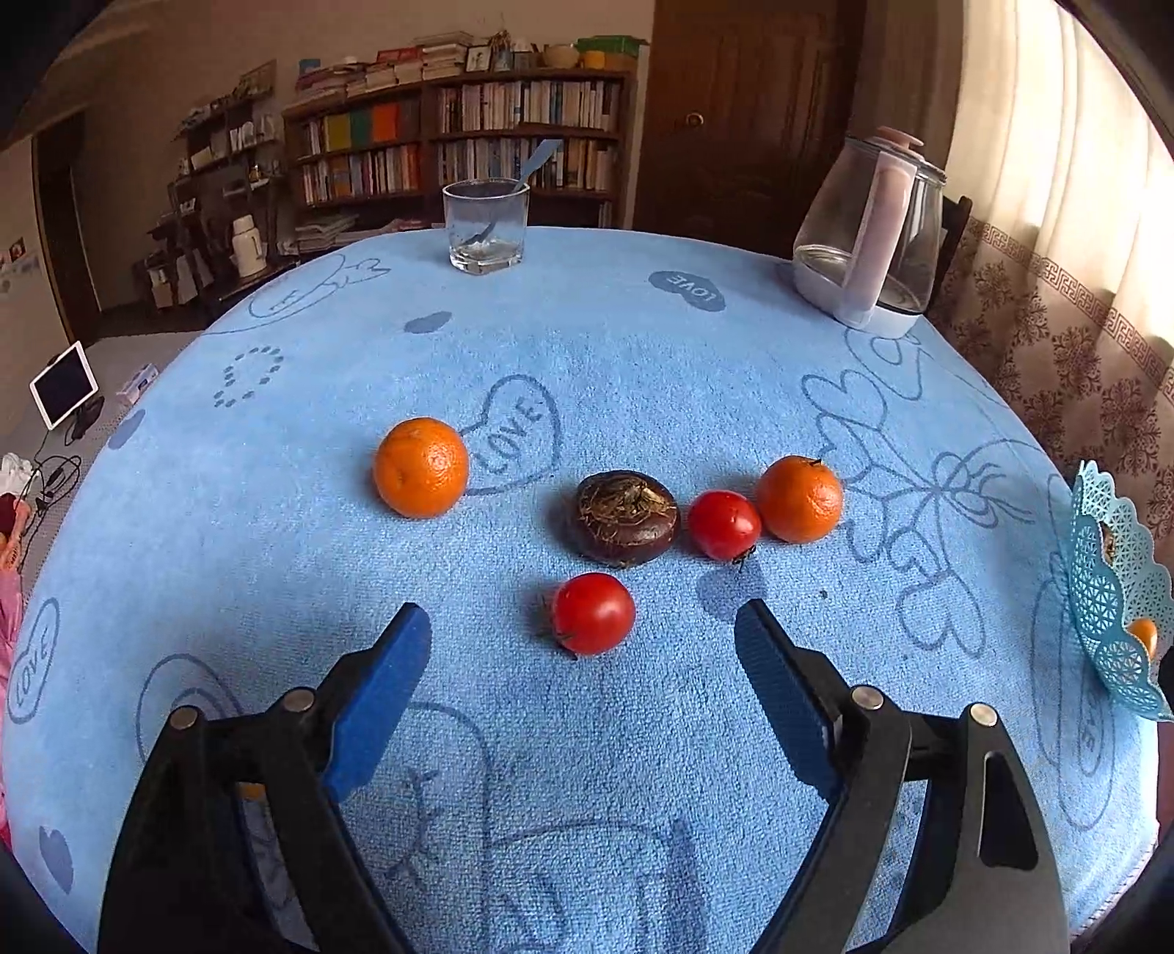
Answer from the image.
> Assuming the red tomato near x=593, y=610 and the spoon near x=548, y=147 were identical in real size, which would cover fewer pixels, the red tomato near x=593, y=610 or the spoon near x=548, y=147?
The spoon
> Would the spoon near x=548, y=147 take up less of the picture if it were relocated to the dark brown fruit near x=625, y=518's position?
No
